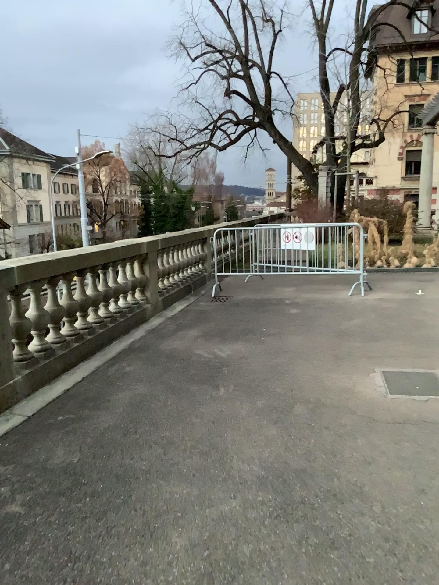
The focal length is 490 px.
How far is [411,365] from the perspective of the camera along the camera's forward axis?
4.22 meters

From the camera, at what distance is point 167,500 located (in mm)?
2443

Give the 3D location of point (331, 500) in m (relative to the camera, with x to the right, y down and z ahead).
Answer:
(0.55, 1.05, 2.38)

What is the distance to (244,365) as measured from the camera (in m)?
4.48

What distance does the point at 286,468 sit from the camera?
2693mm

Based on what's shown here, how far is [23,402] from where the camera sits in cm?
376

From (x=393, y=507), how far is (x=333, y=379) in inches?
68.2

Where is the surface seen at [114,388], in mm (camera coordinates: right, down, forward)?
(-862, 848, 4016)

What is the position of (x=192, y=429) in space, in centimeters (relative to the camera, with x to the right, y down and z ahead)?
(-18, 95, 322)

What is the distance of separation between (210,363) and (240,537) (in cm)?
247

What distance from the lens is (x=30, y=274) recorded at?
13.1 feet

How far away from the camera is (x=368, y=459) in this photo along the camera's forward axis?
274 cm

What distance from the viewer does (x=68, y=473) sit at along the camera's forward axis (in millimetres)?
2738

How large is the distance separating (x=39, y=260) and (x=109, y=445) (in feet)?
6.22

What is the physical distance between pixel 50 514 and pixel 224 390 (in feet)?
5.79

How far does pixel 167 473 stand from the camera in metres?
2.69

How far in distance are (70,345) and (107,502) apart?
248 cm

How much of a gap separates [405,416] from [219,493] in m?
1.49
